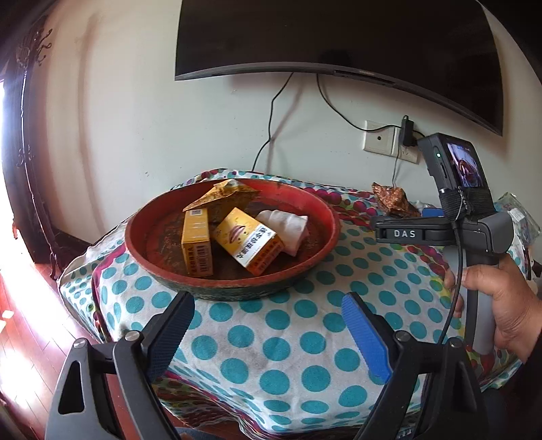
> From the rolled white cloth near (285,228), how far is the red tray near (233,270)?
~8.7 cm
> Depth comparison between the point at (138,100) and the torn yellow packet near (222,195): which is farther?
the point at (138,100)
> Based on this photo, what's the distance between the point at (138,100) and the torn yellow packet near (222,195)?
~65.8 cm
